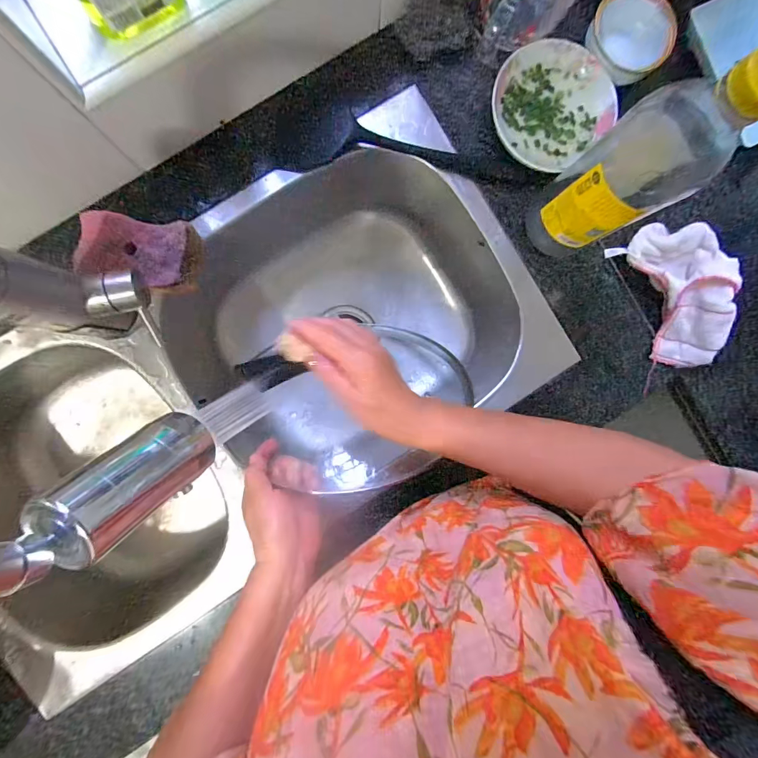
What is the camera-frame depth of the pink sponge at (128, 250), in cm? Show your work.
Edges: (77, 243), (200, 259)
Real span across the line of sight: about 13.7 cm
Span in the image = sqrt((200 - 77)^2 + (259 - 243)^2) = 124 px
Focal length: about 370 px
Depth = focal length * real span / span in the image = 370 * 13.7 / 124 = 40.9 cm
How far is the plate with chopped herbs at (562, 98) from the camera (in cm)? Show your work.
Edges: (554, 38), (555, 174)
Real span across the line of sight: about 16.7 cm
Span in the image = sqrt((555 - 554)^2 + (174 - 38)^2) = 136 px
Depth = focal length * real span / span in the image = 370 * 16.7 / 136 = 45.4 cm
